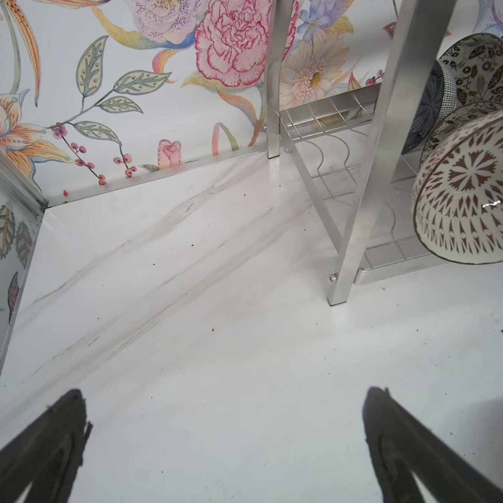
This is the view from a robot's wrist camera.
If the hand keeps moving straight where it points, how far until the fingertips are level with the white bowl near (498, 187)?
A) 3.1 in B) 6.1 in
B) 6.1 in

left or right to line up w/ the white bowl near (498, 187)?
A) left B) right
B) right

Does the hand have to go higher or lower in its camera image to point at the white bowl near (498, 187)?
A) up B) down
A) up

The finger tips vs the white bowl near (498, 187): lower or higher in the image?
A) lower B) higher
A) lower

